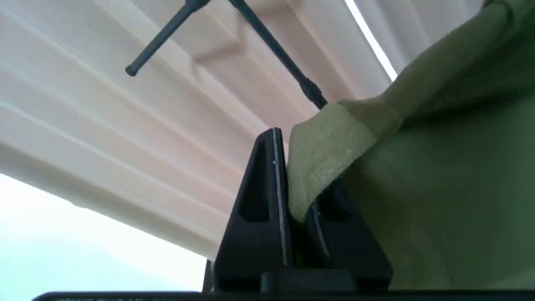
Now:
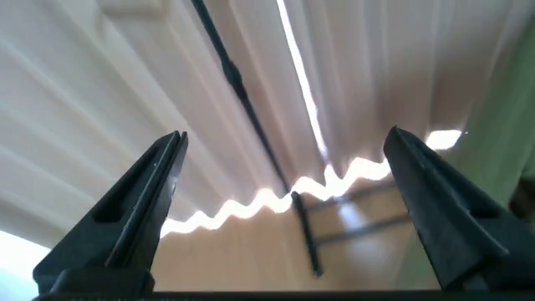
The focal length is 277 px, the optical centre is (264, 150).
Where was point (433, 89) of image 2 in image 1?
out of view
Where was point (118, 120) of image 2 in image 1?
[221, 143]
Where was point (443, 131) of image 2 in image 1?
out of view
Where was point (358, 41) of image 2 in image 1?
[452, 14]
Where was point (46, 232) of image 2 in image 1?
[184, 236]
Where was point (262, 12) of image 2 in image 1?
[332, 18]
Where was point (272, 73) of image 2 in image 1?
[355, 73]
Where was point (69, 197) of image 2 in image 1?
[196, 209]
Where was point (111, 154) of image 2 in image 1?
[220, 171]
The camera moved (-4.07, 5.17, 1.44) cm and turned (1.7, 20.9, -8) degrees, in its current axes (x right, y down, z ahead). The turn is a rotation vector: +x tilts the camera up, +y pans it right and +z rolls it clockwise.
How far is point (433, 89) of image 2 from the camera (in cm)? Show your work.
Same point in image 1: out of view, so can't triangulate
Depth by eye ≈ 96.1 cm
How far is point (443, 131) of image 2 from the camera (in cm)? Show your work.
Same point in image 1: out of view, so can't triangulate
Depth by eye ≈ 113.7 cm
